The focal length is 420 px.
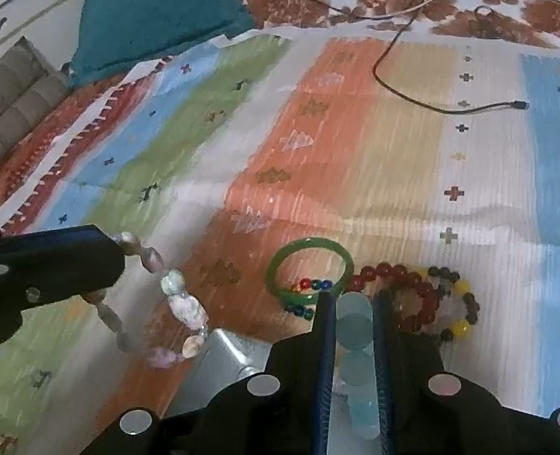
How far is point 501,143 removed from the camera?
0.40 metres

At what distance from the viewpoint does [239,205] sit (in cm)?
42.3

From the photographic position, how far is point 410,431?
0.07 m

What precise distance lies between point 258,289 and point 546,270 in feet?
0.80

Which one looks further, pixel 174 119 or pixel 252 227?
pixel 174 119

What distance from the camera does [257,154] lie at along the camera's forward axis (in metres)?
0.47

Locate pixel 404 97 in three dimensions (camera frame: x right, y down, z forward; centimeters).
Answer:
(15.5, -16.6, 49.0)

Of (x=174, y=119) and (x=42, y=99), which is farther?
(x=42, y=99)

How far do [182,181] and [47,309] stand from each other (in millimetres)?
213

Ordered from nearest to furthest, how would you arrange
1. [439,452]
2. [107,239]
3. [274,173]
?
[439,452] → [107,239] → [274,173]

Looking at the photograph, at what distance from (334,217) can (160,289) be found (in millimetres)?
176

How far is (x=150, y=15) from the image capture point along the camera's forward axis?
762 millimetres

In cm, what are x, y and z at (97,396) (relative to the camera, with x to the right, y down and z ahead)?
(-16.0, 14.0, 30.6)

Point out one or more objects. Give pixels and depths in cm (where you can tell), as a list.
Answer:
- metal box (226, 361): 27.2 cm
- pale shell-bead bracelet (173, 306)

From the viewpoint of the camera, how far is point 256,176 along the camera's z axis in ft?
1.47

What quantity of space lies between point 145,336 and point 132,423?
0.946ft

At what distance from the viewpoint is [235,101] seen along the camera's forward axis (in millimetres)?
570

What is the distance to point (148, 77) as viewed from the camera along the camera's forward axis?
67.7 cm
